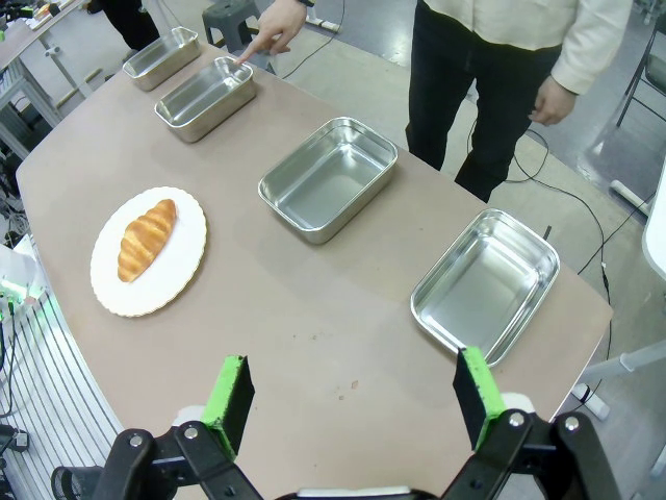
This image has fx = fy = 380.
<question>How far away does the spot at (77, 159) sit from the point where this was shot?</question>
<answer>About 0.69 meters.</answer>
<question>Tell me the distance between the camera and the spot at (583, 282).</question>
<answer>About 0.45 meters.</answer>
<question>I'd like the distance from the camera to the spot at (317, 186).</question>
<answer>About 0.57 meters.</answer>
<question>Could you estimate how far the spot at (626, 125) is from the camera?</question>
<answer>About 1.64 meters.</answer>
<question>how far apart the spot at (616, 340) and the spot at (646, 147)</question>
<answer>About 1.22 meters.</answer>
